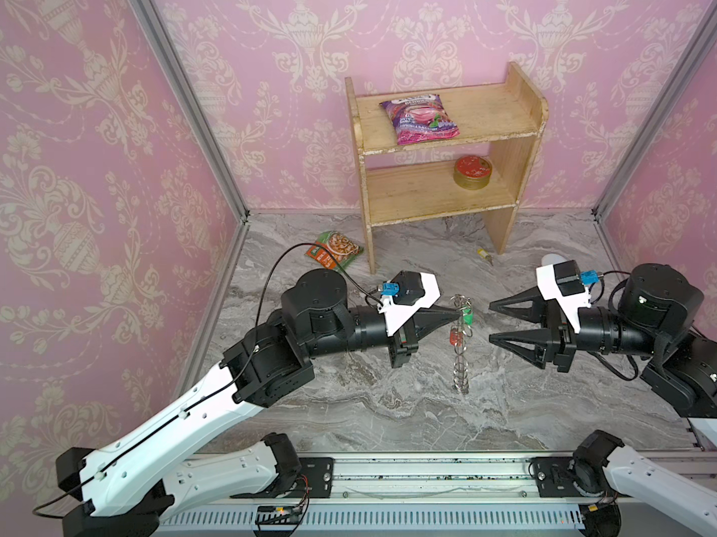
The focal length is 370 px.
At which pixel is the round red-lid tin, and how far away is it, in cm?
(473, 173), 98.0 cm
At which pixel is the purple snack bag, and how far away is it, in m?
(422, 118), 0.772 m
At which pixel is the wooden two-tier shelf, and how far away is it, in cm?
(474, 151), 108.9 cm
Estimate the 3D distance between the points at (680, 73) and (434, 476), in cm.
107.1
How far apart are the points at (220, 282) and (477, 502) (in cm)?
88.4
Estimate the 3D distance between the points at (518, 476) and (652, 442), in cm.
29.6
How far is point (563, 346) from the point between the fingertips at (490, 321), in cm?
10.1
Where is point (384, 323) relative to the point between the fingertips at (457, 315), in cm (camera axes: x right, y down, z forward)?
-9.8, 0.1, -5.2
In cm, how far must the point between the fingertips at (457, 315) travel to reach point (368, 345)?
13.2
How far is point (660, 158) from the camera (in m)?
1.007
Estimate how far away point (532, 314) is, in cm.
53.6
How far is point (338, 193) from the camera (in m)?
1.220
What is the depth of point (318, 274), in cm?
42.5
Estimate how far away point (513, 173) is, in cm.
93.3
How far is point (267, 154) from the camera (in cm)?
110.4
